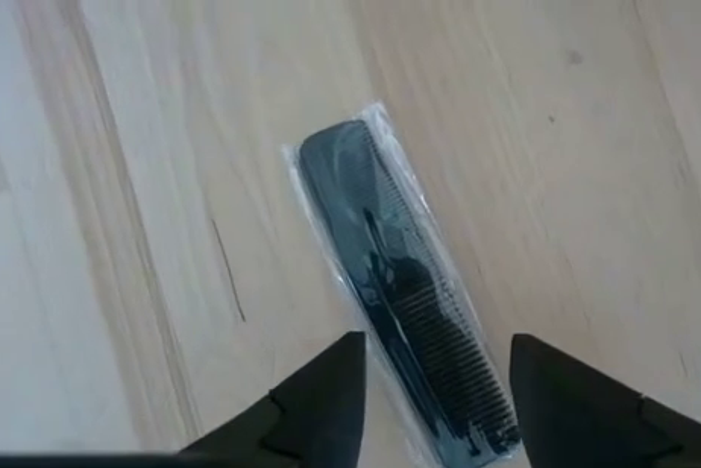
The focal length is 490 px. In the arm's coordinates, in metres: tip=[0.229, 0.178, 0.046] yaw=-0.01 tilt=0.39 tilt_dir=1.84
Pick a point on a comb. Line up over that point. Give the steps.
Comb: pixel (401, 286)
Going straight down, the gripper lands at: (447, 327)
Error right in the image ≈ -0.015 m
Error up in the image ≈ 0.014 m
Image right, in the arm's axes = (cos(yaw), sin(yaw)) = (cos(-0.01), sin(-0.01)) = (1.000, -0.010)
Image up, in the arm's axes = (-sin(yaw), cos(yaw)) = (0.010, 1.000)
Move = error right × image right + error up × image up = -0.015 × (1.000, -0.010) + 0.014 × (0.010, 1.000) = (-0.015, 0.014) m
Goal = tip + move = (0.229, 0.178) + (-0.015, 0.014) = (0.214, 0.192) m
Distance to move = √((-0.015)² + 0.014²) = 0.021 m
Lined up before the move (within 0.02 m)? 0.021 ≥ 0.02, so no
